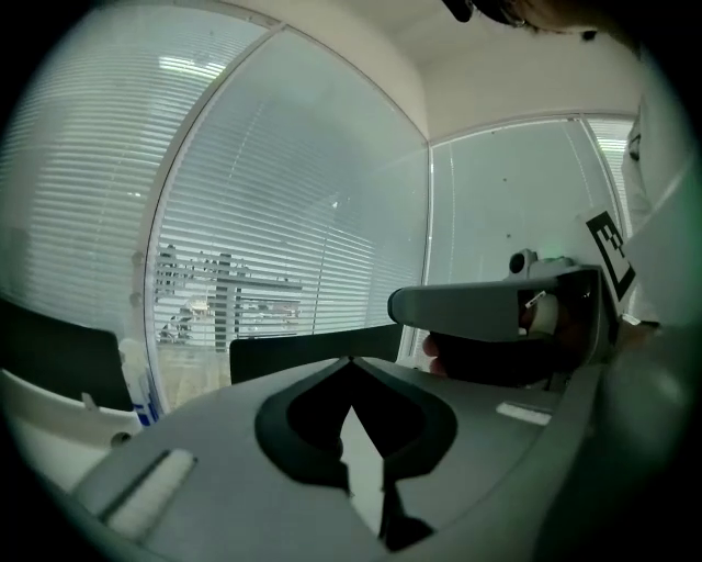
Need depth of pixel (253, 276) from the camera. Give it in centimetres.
I'd say 40.4 centimetres.
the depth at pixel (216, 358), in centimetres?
Around 34.0 centimetres.
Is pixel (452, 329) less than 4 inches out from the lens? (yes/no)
Yes.
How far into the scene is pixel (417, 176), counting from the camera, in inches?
Roughly 35.2 inches from the viewpoint.
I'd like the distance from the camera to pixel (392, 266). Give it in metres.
Looks like 0.781 metres.
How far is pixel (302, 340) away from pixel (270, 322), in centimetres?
Around 10.8 centimetres.
